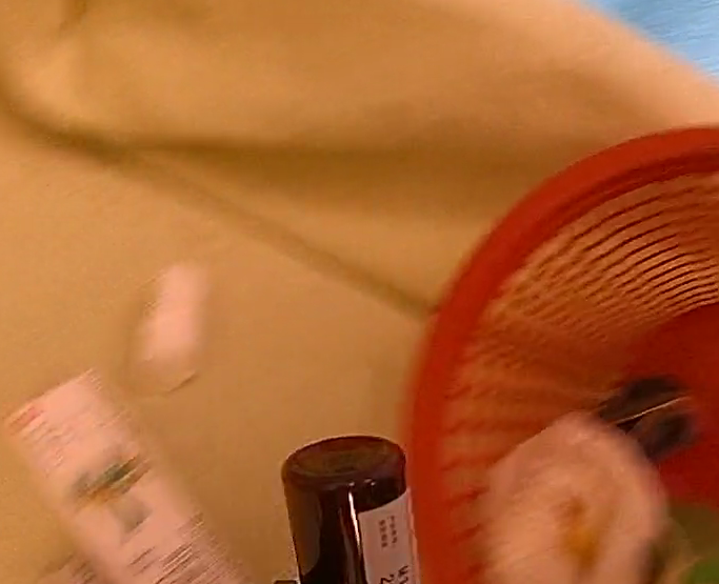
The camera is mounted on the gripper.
Answer this for the image: the spot at (471,92) closer to the camera than the spot at (370,173)?
yes
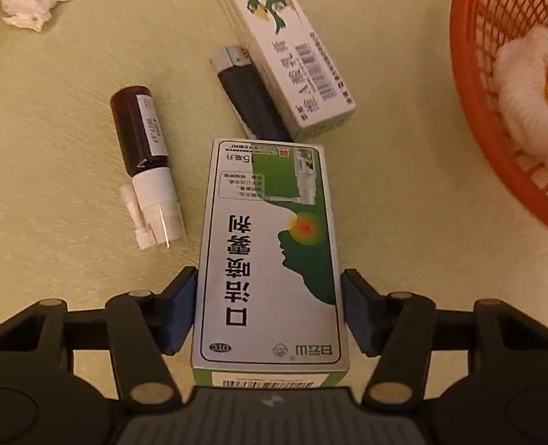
Answer this for the image: the spot at (229,434) closer to the camera than the spot at (5,54)?
yes
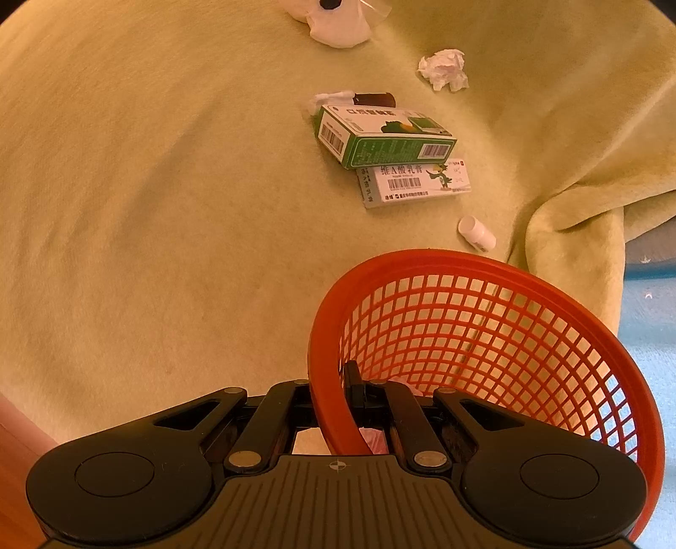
Answer this for the image: the spot at (281,56) closer to the camera than the spot at (189,108)?
no
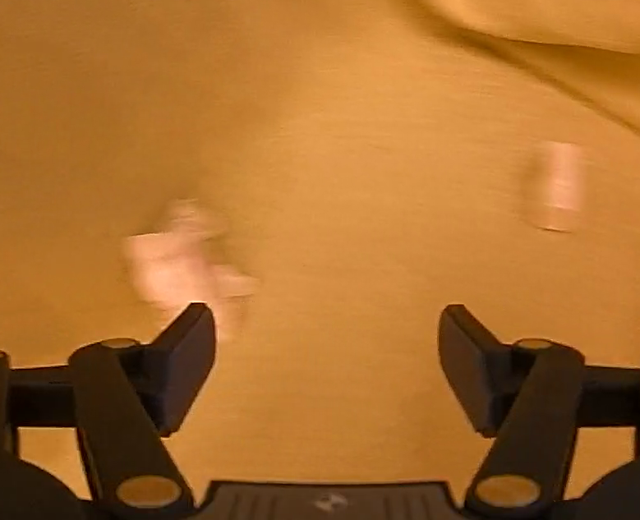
Answer this for the image: the spot at (128,7) closer to the camera than the spot at (295,361)?
yes
